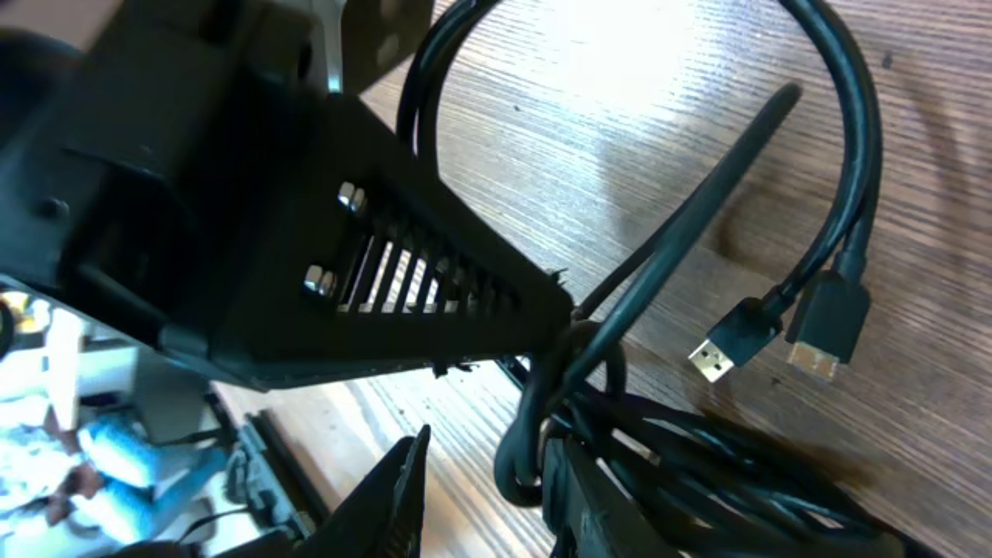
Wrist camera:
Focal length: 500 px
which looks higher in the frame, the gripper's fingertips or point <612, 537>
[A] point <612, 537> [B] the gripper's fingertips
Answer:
B
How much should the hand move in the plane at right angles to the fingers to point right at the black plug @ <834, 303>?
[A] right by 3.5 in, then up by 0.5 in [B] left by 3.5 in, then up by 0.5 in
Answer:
A
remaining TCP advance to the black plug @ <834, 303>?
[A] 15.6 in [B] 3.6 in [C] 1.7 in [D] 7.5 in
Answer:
C
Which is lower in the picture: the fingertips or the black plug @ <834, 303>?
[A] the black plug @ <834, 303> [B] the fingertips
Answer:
B
